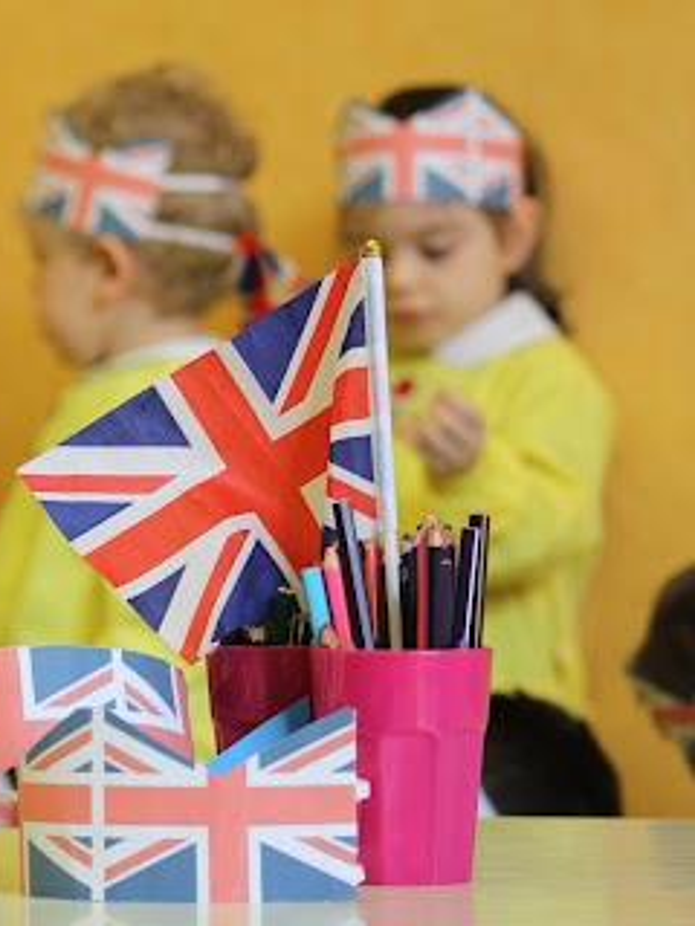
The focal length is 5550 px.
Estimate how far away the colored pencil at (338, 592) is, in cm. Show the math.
Opposite edges: (328, 546), (346, 649)
True size across the line of sight ≈ 4.9 cm
Size in the image = √((346 - 328)² + (649 - 546)²) = 105 px
Distance = focal length · true size / size in the image = 5550 · 4.9 / 105 = 259.0 cm
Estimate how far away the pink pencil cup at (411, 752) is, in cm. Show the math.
Opposite edges: (400, 650), (400, 885)
True size across the line of sight ≈ 10.8 cm
Size in the image = 885 - 650 = 235 px
Distance = focal length · true size / size in the image = 5550 · 10.8 / 235 = 255.1 cm
